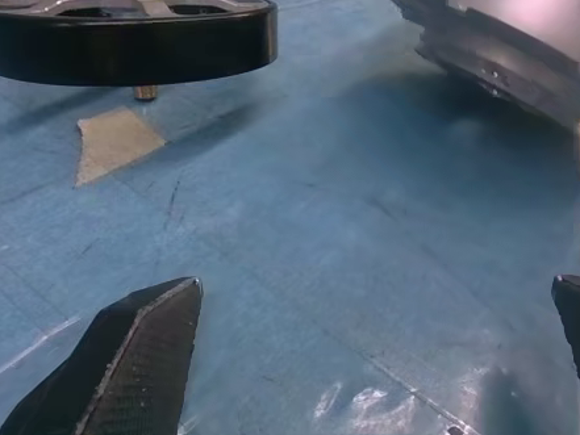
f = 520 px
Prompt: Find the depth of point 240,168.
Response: 5.7in

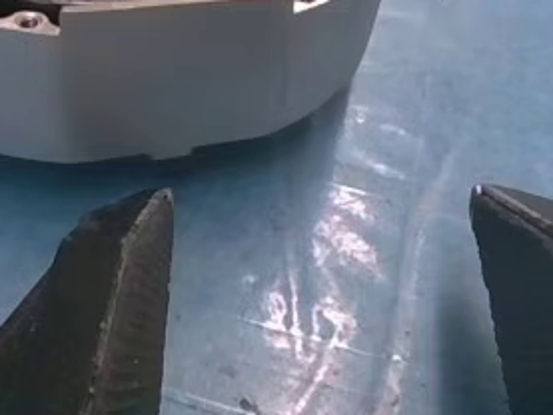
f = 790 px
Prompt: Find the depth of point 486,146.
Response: 5.1in

